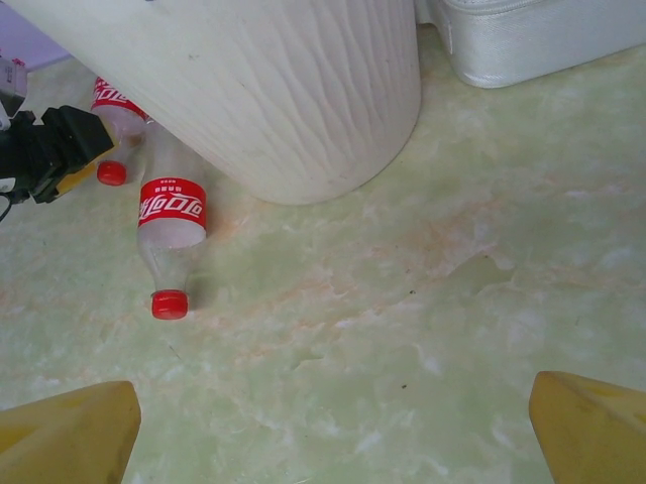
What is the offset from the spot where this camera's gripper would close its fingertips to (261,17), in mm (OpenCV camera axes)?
(-33, -148, 100)

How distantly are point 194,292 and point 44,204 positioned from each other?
11.93 inches

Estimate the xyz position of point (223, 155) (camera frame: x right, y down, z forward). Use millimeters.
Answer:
(-79, -67, 303)

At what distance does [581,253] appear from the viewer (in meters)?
0.28

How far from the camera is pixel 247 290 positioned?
36.4cm

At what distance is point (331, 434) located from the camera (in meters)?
0.29

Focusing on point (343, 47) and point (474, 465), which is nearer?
point (343, 47)

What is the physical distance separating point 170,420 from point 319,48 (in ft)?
1.05

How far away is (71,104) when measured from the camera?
1.953ft

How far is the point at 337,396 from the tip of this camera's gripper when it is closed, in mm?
224

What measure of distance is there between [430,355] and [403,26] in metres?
0.23

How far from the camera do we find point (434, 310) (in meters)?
0.30

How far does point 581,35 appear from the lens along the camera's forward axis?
0.30m

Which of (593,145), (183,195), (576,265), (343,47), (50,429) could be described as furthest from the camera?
(183,195)

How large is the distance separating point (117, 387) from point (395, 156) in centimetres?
31.2

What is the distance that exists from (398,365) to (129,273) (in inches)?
11.87

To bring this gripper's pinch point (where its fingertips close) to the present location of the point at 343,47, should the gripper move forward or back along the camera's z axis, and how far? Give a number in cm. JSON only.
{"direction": "forward", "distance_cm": 13.8}

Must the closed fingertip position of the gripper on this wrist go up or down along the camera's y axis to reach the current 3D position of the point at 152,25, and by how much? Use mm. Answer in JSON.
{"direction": "up", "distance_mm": 142}

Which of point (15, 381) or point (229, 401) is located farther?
point (15, 381)

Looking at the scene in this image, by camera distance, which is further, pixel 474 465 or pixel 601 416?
pixel 474 465

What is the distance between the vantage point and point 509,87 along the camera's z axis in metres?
0.35

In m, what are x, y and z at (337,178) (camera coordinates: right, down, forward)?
(0.010, -0.056, 0.343)

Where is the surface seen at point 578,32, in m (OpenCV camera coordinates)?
(0.197, -0.164, 0.302)

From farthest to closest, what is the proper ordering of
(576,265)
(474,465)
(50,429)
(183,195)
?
(183,195)
(576,265)
(474,465)
(50,429)

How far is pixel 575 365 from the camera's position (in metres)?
0.26

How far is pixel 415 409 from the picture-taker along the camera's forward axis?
0.917 ft
